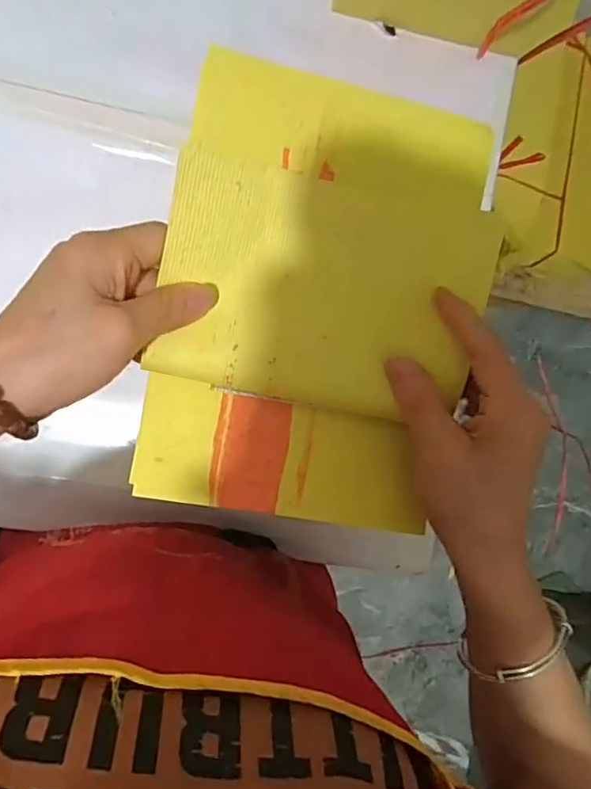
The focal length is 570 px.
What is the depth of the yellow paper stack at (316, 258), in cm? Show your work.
Edges: (359, 85), (285, 517)
Real span ≈ 22.6 cm
Apparent span = sqrt((359 - 285)^2 + (517 - 85)^2) = 438 px
Distance = focal length * real span / apparent span = 570 * 22.6 / 438 = 29.4 cm
